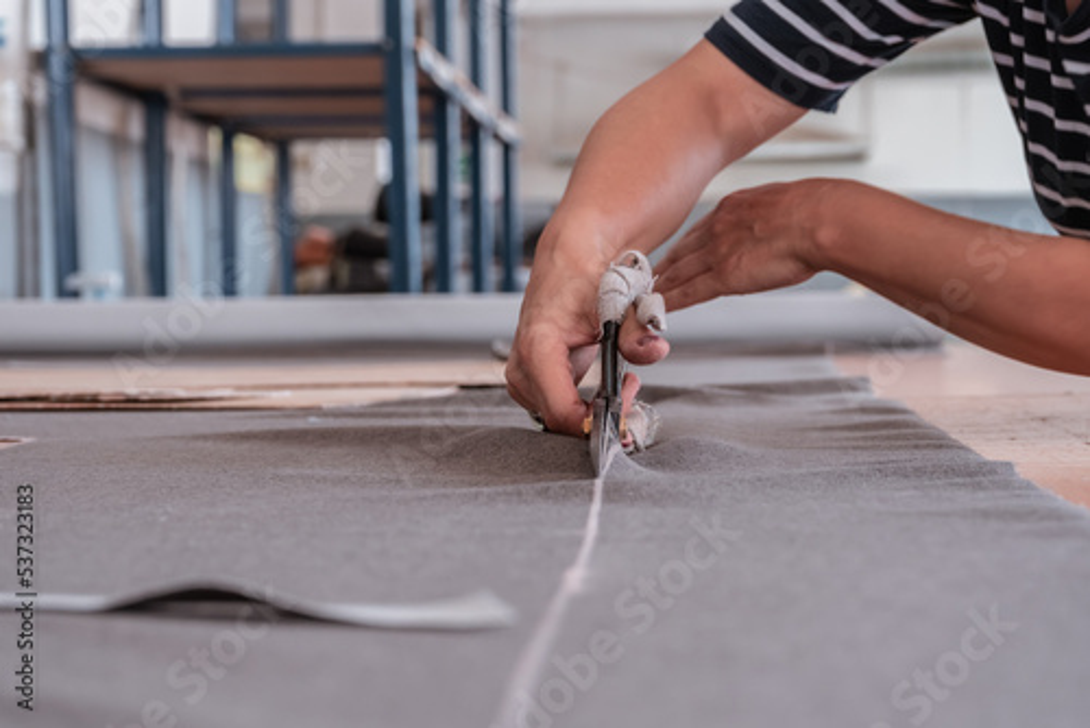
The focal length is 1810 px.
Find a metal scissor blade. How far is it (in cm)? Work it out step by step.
Location: (604, 434)
Edges: (600, 476), (607, 397)
Size in the image = √((607 − 600)² + (476 − 397)²) = 79 px
Actual size ≈ 6.0 cm
Depth = focal length × actual size / size in the image = 1810 × 6.0 / 79 = 137.5 cm
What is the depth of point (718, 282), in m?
1.73
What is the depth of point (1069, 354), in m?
1.43
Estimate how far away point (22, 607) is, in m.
1.03
